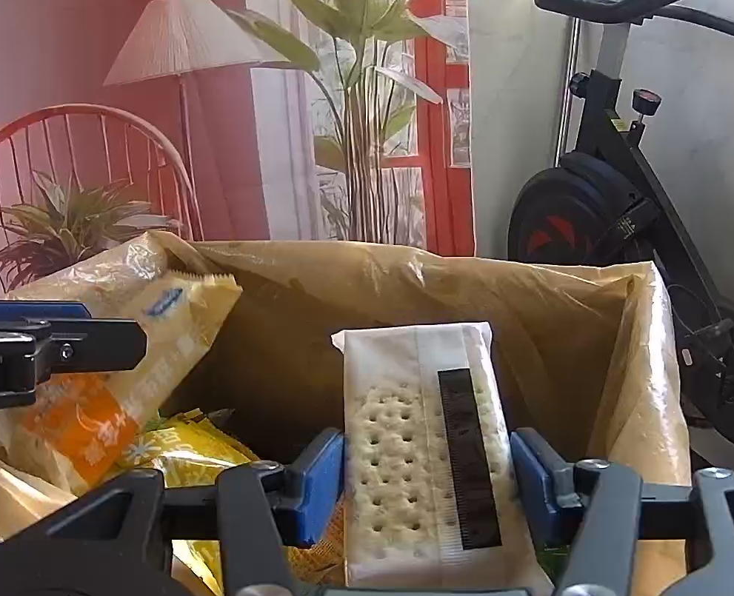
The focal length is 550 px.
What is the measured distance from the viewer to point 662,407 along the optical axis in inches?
5.18

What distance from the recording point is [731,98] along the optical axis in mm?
903

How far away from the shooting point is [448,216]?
1.00 meters

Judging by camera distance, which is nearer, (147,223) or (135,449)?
(135,449)

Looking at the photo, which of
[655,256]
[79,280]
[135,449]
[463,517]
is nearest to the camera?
[463,517]

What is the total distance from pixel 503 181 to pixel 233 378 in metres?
1.17

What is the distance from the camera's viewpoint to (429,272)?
25.7cm

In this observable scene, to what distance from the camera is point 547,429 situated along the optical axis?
9.77 inches

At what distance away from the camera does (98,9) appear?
64.1 cm

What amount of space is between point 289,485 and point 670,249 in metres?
0.96

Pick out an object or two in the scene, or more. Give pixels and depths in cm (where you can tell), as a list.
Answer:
- clear cracker pack (427, 446)
- exercise bike (650, 186): 88.8 cm

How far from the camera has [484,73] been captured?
1.24 m

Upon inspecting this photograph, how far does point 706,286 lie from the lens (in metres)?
0.79

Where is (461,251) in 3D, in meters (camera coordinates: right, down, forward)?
(0.179, -0.089, 1.037)

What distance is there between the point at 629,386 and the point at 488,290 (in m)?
0.10

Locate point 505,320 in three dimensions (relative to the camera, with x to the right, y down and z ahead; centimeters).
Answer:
(6.2, 1.0, 24.2)

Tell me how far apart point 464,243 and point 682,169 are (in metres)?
0.56

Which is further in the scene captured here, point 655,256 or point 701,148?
point 701,148
